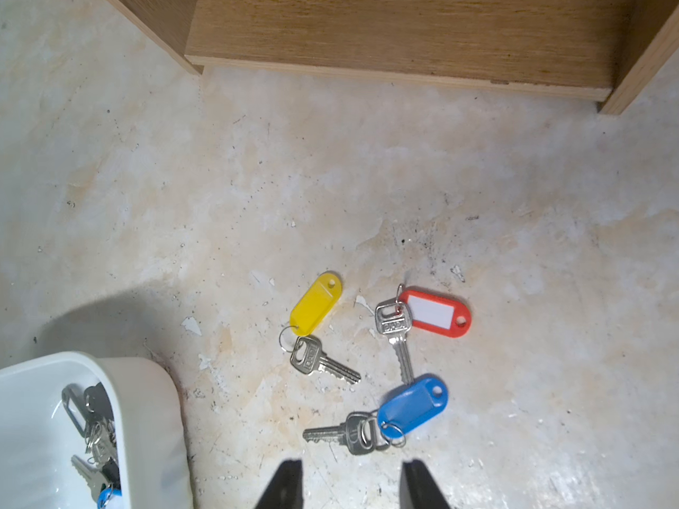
Q: left shift needed to align gripper with the blue-tagged key at (422, 401)?
A: No.
Q: left shift needed to align gripper with the red-tagged key at (440, 313)?
A: No.
Q: left shift needed to align gripper with the yellow-tagged key at (323, 293)?
A: Yes.
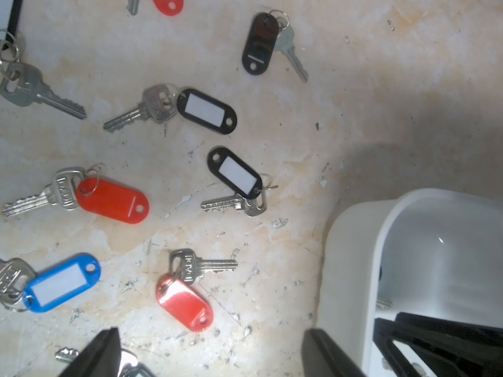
Q: left shift needed to align gripper with the blue tag at (74, 274)?
A: Yes.
Q: left shift needed to align gripper with the black-tagged key at (201, 108)?
A: Yes.
Q: left shift needed to align gripper with the small silver metal key at (32, 92)?
A: Yes.
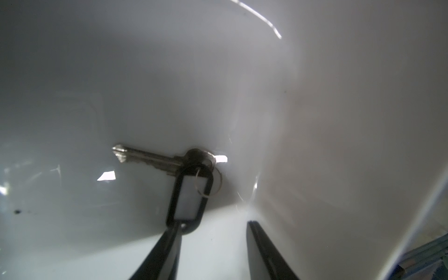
Q: left shift needed to align gripper with the small silver metal key at (196, 155)?
A: Yes.
